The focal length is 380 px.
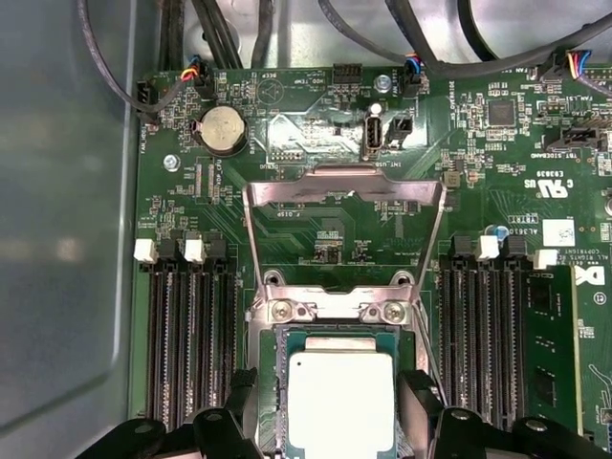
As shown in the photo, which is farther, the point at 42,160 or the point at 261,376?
the point at 261,376

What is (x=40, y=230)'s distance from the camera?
0.117 m

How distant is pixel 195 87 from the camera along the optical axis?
162 mm

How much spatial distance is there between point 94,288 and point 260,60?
13.0cm

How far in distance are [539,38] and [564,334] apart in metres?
0.141

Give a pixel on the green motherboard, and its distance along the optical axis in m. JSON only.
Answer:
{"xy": [316, 221], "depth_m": 0.165}

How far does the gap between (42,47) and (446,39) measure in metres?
0.168

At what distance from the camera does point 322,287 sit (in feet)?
0.521

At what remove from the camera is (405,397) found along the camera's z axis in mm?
128

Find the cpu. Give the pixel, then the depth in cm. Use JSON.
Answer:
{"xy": [342, 407], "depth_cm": 14.8}

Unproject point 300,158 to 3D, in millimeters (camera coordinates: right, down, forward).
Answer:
(-2, -34, 168)

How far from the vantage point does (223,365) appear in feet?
0.527

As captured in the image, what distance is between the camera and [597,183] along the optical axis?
0.161 m

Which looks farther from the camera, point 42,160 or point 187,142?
point 187,142

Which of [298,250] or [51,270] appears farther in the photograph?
[298,250]

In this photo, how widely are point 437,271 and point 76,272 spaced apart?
0.140 metres

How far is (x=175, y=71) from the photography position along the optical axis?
174 millimetres

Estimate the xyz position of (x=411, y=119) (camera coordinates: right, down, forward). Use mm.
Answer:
(43, -47, 155)

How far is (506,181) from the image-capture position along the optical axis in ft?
0.534
